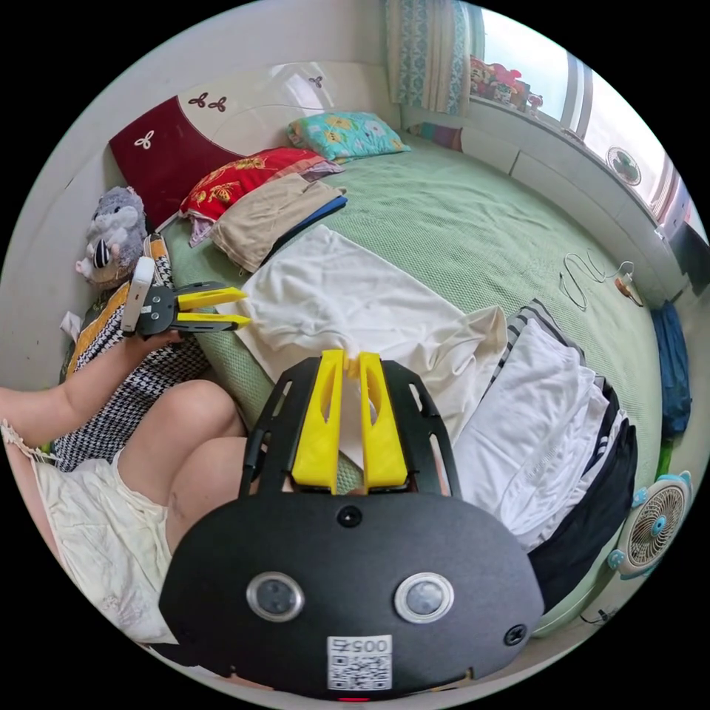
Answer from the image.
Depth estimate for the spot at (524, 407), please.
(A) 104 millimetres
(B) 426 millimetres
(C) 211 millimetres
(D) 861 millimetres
C

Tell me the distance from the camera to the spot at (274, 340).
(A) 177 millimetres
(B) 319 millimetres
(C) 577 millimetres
B

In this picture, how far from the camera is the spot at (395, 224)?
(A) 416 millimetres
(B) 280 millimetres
A

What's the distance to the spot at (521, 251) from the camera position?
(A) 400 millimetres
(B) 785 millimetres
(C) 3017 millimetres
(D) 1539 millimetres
A

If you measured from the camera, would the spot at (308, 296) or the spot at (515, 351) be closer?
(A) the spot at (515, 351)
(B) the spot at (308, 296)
A

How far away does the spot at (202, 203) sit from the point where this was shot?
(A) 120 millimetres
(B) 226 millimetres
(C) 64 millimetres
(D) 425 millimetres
D

